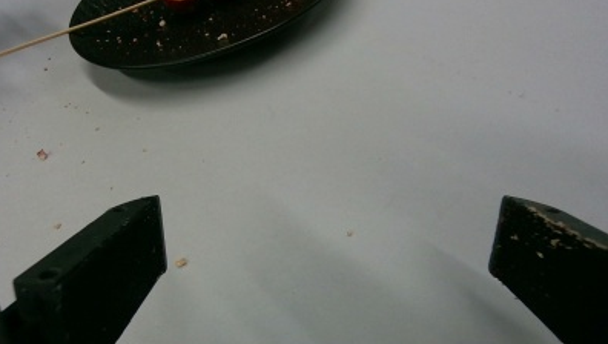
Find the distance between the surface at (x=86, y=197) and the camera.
From the viewpoint of this photo, the surface at (x=86, y=197) is 16.5 centimetres away.
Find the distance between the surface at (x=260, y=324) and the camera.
From the viewpoint of this photo, the surface at (x=260, y=324) is 11.5 centimetres away.
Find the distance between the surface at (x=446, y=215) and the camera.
From the viewpoint of this photo, the surface at (x=446, y=215) is 12.7 centimetres away.
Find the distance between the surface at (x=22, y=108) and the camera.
From the viewpoint of this photo, the surface at (x=22, y=108) is 22.5 centimetres away.
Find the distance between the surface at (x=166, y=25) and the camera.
From the viewpoint of this photo, the surface at (x=166, y=25) is 23.5 centimetres away.
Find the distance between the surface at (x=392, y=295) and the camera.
From the viewpoint of this photo, the surface at (x=392, y=295) is 11.4 centimetres away.
